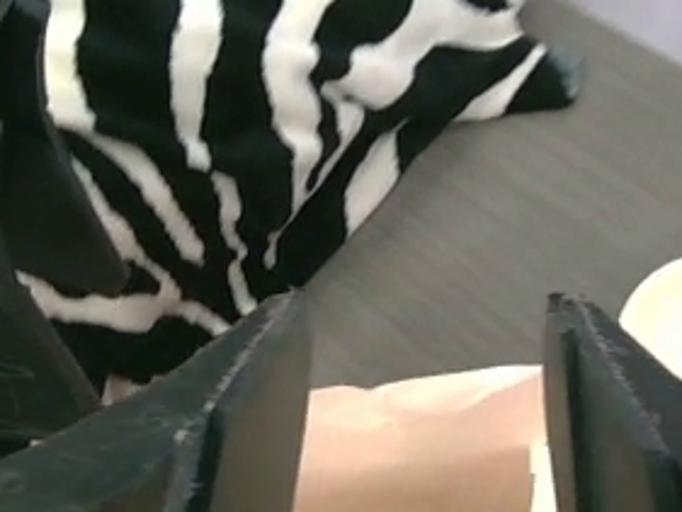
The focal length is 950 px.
From the lens, the surface at <372, 64> is about 60.1 centimeters away.
From the lens, the surface at <406, 357> is about 59.6 centimeters away.
From the lens, the surface at <370, 239> is about 64.8 centimeters away.
From the lens, the surface at <103, 141> is about 53.9 centimeters away.
From the lens, the surface at <348, 484> is about 35.3 centimeters away.
From the lens, the surface at <345, 139> is about 60.7 centimeters away.
The surface at <433, 214> has a depth from the camera of 64.8 centimeters.
The distance separating the surface at <406, 357> and the surface at <345, 139> is roughly 14.3 centimeters.
